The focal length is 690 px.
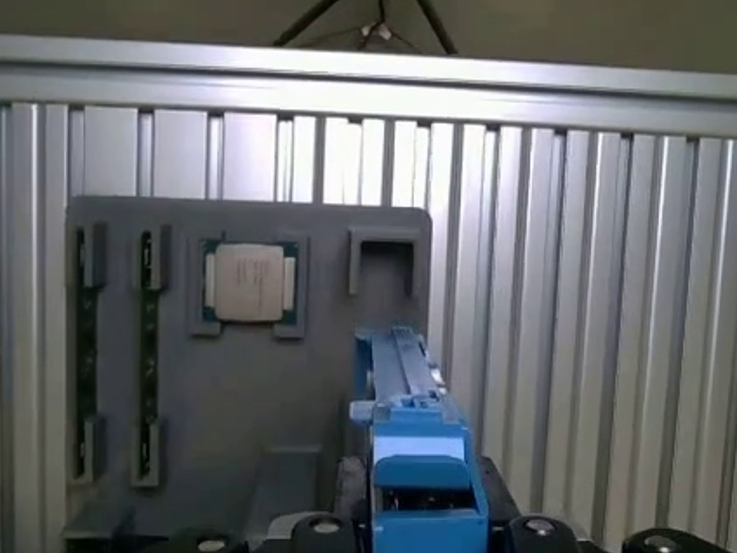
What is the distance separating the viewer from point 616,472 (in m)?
0.416

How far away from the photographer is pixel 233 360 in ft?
1.266

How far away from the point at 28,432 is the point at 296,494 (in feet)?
0.547

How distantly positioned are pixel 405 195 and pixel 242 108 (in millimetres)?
105

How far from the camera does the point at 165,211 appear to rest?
15.02 inches

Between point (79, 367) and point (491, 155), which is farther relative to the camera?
point (491, 155)

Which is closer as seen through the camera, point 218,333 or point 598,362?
point 218,333

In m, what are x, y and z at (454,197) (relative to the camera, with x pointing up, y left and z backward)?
(0.046, -0.050, -0.402)

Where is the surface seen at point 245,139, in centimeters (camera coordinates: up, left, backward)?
(7.7, 7.0, -39.0)

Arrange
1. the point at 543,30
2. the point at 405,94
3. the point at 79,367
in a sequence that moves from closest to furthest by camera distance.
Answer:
the point at 79,367
the point at 405,94
the point at 543,30

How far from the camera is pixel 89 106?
38.4 cm

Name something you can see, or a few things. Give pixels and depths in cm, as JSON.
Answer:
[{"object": "chip", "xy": [247, 280], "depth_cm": 37.1}, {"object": "holder", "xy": [244, 393], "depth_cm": 38.7}, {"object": "disk", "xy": [424, 524], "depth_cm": 11.5}]

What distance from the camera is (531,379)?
409 mm

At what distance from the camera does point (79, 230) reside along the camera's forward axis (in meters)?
0.355

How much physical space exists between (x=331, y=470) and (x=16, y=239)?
223 mm

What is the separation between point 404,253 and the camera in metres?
0.389

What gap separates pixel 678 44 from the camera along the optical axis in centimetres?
124.7

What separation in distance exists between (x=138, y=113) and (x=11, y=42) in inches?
3.05
